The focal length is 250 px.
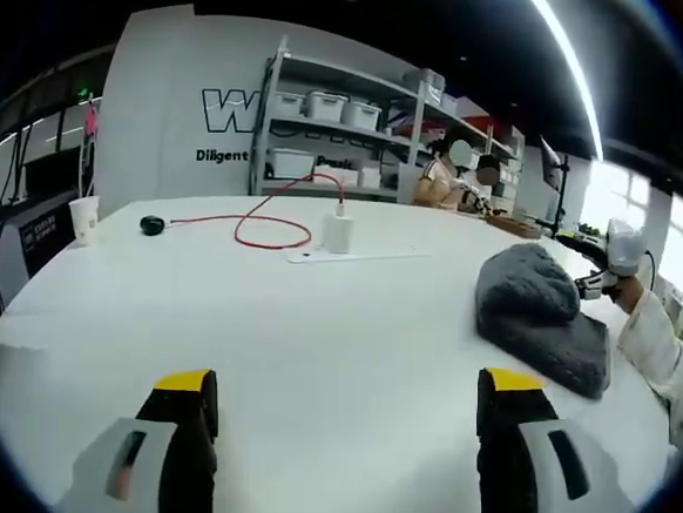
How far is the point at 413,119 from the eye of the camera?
2418 mm

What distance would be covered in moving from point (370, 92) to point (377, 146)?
0.73 m

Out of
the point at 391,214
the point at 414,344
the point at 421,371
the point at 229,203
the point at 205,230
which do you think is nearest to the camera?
the point at 421,371

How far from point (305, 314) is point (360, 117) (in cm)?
222.7

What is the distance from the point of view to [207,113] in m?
1.84

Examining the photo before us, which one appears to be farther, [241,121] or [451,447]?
[241,121]

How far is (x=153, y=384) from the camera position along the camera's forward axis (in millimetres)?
113

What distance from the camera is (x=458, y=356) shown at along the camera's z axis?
0.624ft

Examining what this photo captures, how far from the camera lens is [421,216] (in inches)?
36.09

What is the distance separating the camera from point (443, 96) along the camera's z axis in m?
2.41

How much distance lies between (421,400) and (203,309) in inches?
7.95

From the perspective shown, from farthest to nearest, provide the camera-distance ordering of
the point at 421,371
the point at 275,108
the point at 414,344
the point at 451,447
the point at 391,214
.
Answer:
1. the point at 275,108
2. the point at 391,214
3. the point at 414,344
4. the point at 421,371
5. the point at 451,447

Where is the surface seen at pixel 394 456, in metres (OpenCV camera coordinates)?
(0.029, 0.110, 0.102)

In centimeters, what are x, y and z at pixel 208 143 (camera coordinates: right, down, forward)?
(-128.3, -109.3, 197.4)

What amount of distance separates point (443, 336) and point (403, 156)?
123.43 inches

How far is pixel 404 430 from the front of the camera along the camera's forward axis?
12.0cm

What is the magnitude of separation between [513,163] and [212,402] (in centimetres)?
531.5

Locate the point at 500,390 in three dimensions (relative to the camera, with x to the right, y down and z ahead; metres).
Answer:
(0.065, 0.054, 0.075)

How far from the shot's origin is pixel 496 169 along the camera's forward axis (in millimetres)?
1779

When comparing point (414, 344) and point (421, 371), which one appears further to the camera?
point (414, 344)

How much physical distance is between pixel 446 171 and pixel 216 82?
2.23m

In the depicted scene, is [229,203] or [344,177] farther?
[344,177]

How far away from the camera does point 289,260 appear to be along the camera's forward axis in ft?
1.13
